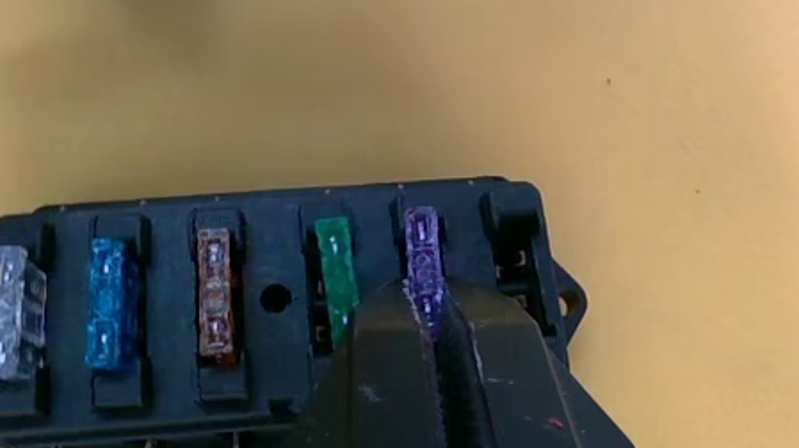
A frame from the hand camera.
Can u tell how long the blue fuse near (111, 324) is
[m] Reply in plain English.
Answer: 0.021 metres.
